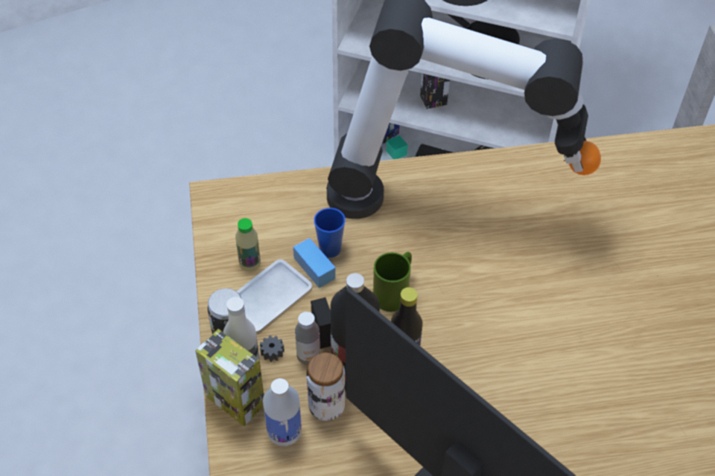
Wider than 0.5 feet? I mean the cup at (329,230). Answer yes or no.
No

